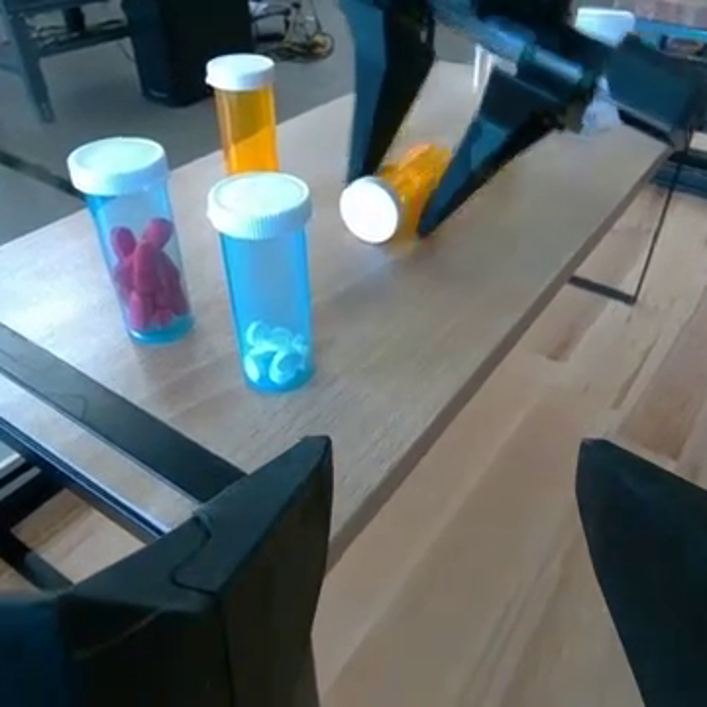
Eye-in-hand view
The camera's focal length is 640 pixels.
Which of the yellow bottle @ x=385, y=197 or the white cap @ x=118, y=165 does not have the other one to its left, from the camera's view?
The white cap
Cropping steadily from the left border, which object starts losing pixels first: the yellow bottle @ x=385, y=197 or the white cap @ x=118, y=165?
The white cap
